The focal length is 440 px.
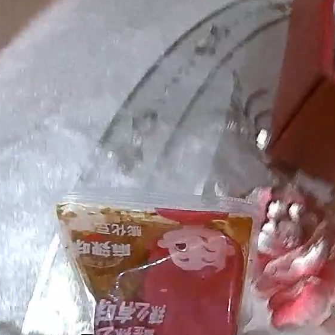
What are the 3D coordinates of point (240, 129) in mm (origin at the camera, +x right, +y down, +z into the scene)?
(41, -22, 250)

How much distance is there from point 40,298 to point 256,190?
0.122 m

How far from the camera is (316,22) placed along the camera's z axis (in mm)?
232

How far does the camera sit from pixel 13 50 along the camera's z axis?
0.238m

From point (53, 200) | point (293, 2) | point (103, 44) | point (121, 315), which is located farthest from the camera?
point (293, 2)

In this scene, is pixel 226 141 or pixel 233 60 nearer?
pixel 226 141

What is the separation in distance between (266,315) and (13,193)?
0.132 metres

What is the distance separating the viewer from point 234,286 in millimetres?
144

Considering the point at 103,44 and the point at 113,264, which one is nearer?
the point at 113,264

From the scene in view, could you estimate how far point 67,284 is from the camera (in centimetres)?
18.2

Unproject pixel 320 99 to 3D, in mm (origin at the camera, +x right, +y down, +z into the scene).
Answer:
(71, -34, 198)

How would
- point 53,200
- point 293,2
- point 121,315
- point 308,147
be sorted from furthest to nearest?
point 293,2, point 308,147, point 53,200, point 121,315

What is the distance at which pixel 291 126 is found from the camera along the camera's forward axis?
0.220 metres

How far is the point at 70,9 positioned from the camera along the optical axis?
0.269 m

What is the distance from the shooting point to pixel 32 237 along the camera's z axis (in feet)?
0.621

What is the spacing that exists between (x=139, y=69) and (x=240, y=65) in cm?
6.8

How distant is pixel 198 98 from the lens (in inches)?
10.01

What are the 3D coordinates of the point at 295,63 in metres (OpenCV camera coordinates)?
(0.075, -0.064, 0.253)

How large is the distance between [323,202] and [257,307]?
77mm

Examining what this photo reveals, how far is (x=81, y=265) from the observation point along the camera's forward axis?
0.465 ft

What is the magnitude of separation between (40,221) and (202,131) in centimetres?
10.0

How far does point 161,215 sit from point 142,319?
0.041 metres

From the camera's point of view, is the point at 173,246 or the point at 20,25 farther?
the point at 20,25
